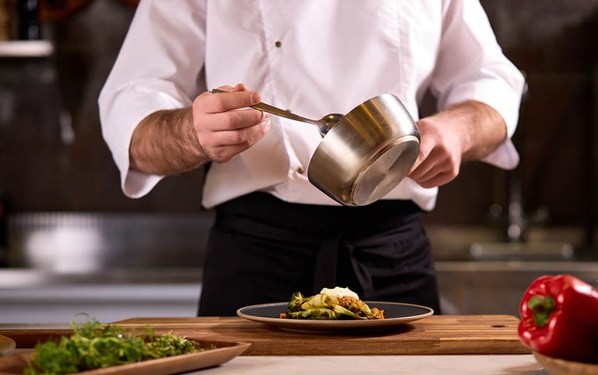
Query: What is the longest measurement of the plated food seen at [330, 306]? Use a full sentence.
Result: In real life, the plated food seen at [330, 306] is about 0.4 ft long.
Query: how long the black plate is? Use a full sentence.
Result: At full length, the black plate measures close to 0.9 ft.
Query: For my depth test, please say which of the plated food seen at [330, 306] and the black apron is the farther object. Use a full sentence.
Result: As for the plated food seen at [330, 306] and the black apron, the farther away is the black apron.
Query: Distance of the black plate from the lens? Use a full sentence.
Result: Looking through the camera, the black plate is about 5.5 ft away.
